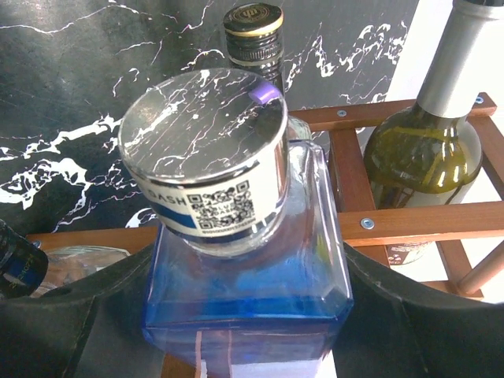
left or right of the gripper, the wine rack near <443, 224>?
right
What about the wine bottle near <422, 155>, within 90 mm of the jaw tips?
nope
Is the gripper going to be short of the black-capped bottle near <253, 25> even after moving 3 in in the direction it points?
nope
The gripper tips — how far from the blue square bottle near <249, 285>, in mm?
69 mm
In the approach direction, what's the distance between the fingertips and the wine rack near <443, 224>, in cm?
1.8 cm
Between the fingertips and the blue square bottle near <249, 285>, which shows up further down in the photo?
the blue square bottle near <249, 285>
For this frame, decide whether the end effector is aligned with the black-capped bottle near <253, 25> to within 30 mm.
nope
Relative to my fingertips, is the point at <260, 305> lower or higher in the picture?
lower
